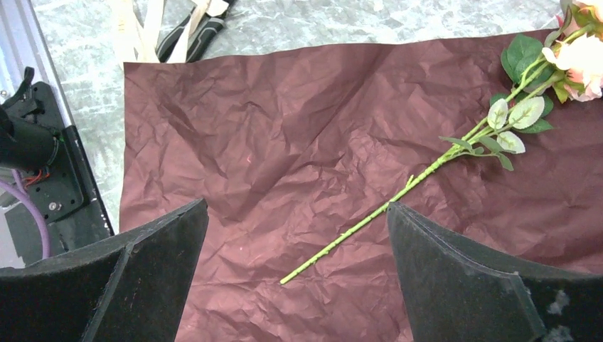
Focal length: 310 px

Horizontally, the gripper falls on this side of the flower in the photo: left
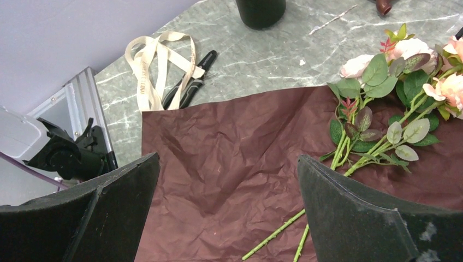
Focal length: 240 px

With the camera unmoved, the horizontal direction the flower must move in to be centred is left.
